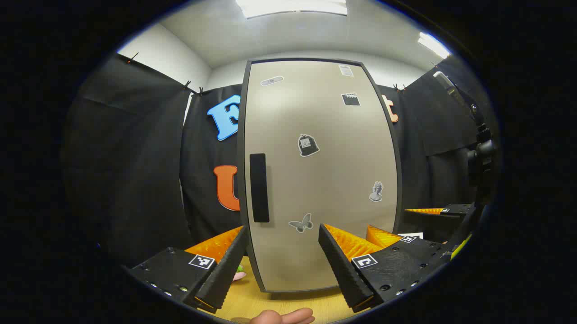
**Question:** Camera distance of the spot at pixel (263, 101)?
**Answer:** 31.6cm

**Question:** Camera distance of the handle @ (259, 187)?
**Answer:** 26.9cm

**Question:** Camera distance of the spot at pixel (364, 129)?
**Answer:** 30.2cm

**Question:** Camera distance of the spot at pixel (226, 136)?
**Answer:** 82.7cm

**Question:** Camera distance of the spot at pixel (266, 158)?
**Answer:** 29.6cm

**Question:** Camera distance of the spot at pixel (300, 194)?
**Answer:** 28.6cm

